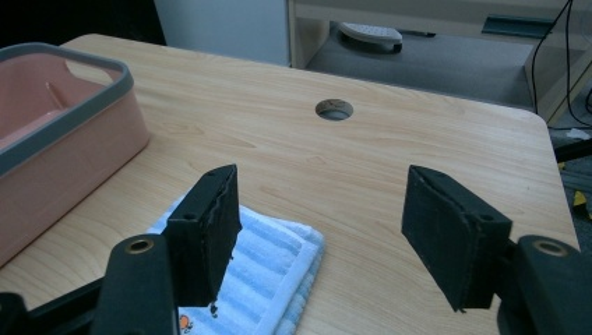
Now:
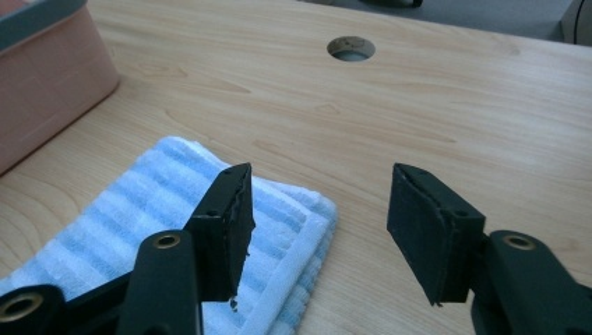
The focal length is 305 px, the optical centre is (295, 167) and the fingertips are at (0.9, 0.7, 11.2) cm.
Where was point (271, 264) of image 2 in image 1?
[278, 278]
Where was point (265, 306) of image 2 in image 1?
[275, 307]
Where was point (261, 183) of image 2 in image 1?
[268, 220]
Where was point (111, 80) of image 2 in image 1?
[144, 138]
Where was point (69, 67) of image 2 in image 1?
[117, 132]
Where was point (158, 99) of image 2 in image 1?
[182, 153]
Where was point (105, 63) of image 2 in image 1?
[141, 126]
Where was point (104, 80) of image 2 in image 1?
[139, 139]
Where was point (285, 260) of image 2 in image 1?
[288, 275]
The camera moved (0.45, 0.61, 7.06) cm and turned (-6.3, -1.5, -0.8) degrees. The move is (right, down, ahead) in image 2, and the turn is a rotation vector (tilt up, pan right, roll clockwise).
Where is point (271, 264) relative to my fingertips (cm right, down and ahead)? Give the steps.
Match in image 1: (278, 278)
Lens distortion: small
Corrected for the turn = (278, 278) rotated by (6.3, 1.5, 0.8) degrees = (285, 241)
Parallax in y = 241 − 264 = -23 px
Pixels from centre = 241 − 167 = 74 px
Depth = (focal length × move down − pixels from centre × move ahead) ÷ parallax = (305 × 0.61 − 74 × 7.06) ÷ (-23) = (186.05 − 522.44) ÷ (-23) = -336.39 ÷ (-23) = 14.6 cm
Right of the camera = (x − centre x) × depth ÷ focal length = (271 − 295) × 14.6 ÷ 305 = -1.1 cm
Down from the camera = (y − centre y) × depth ÷ focal length = (264 − 167) × 14.6 ÷ 305 = 4.6 cm
From the fingertips = (right, down, depth) − fingertips = (-1.1, 4.6, 14.6) − (0.9, 0.7, 11.2) = (-2.0, 3.9, 3.4) cm
Between the fingers? no
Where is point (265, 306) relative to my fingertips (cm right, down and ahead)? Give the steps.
Match in image 1: (275, 307)
Lens distortion: small
Corrected for the turn = (275, 307) rotated by (6.3, 1.5, 0.8) degrees = (282, 268)
Parallax in y = 268 − 306 = -38 px
Pixels from centre = 268 − 167 = 101 px
Depth = (focal length × move down − pixels from centre × move ahead) ÷ parallax = (305 × 0.61 − 101 × 7.06) ÷ (-38) = (186.05 − 713.06) ÷ (-38) = -527.01 ÷ (-38) = 13.9 cm
Right of the camera = (x − centre x) × depth ÷ focal length = (265 − 295) × 13.9 ÷ 305 = -1.4 cm
Down from the camera = (y − centre y) × depth ÷ focal length = (306 − 167) × 13.9 ÷ 305 = 6.3 cm
From the fingertips = (right, down, depth) − fingertips = (-1.4, 6.3, 13.9) − (0.9, 0.7, 11.2) = (-2.3, 5.6, 2.7) cm
Between the fingers? no
